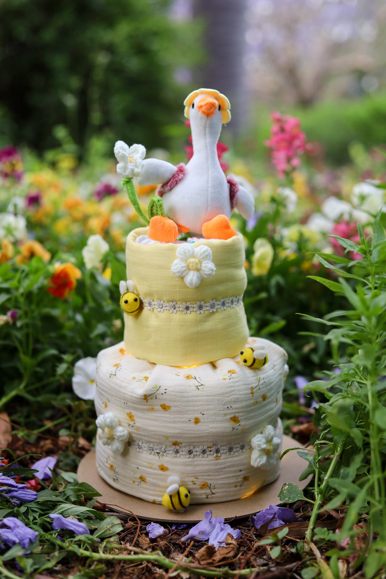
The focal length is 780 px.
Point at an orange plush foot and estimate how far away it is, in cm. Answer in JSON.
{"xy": [218, 228], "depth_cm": 86.4}
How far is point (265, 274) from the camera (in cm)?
116.6
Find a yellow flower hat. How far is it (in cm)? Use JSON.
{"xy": [212, 94], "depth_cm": 88.7}
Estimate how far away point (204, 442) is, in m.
0.834
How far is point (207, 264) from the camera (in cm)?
82.8
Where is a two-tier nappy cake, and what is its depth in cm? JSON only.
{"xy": [187, 337], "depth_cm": 85.6}
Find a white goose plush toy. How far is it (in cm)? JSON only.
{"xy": [198, 179], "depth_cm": 87.7}
